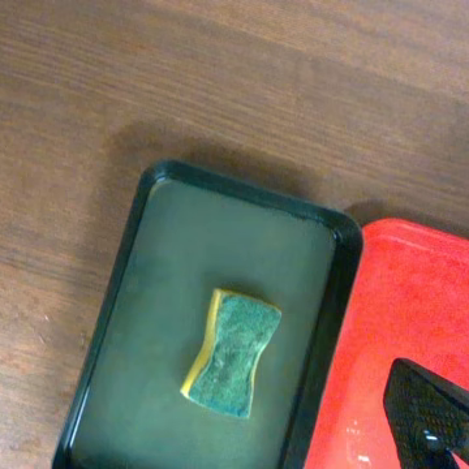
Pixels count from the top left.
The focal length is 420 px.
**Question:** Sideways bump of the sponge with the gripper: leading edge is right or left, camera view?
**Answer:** Right

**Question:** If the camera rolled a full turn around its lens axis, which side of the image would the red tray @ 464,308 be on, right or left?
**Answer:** Right

